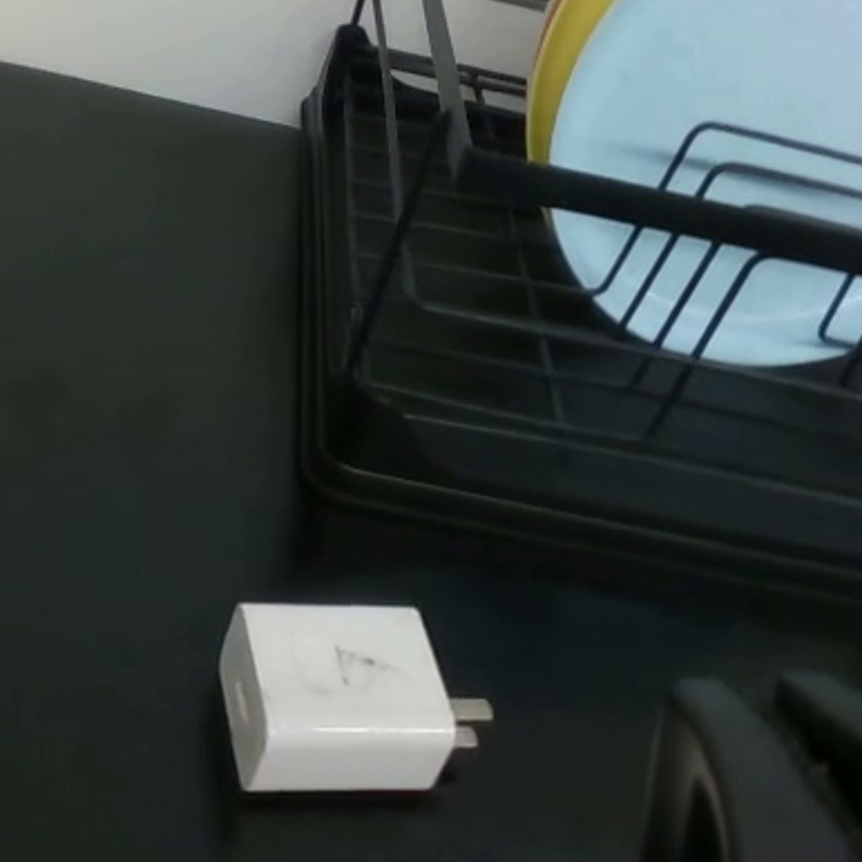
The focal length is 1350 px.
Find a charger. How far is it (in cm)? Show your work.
Location: (333, 702)
Edge pixels: (353, 606), (353, 791)
Size in pixels = 791 - 606 = 185 px
Real size ≈ 5.1 cm
Distance = focal length × real size / size in pixels = 1350 × 5.1 / 185 = 37.2 cm
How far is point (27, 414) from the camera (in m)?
0.466
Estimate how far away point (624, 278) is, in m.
0.542
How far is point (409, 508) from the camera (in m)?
0.464
